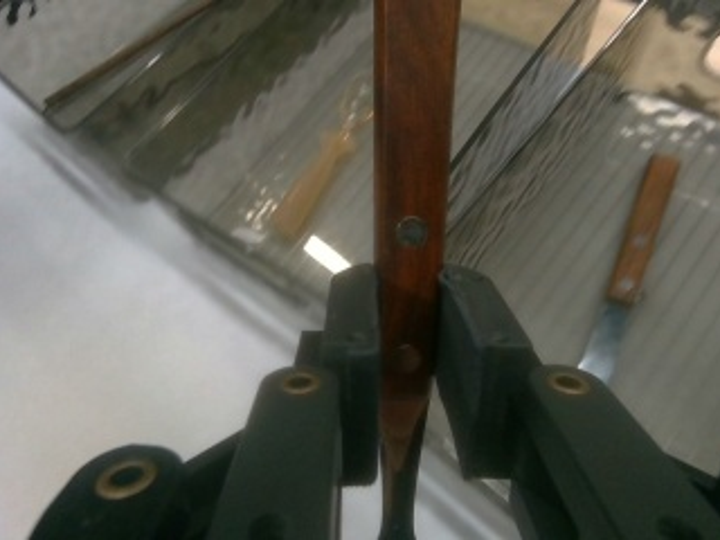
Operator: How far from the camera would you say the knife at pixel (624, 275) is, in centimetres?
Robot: 25.4cm.
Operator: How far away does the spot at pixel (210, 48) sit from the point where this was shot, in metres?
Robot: 0.309m.
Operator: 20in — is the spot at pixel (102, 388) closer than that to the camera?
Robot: Yep.
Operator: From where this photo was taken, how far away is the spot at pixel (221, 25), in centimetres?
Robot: 30.5cm.
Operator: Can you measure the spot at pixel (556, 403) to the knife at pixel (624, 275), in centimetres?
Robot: 22.3cm.
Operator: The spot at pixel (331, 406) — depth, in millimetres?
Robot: 63mm.
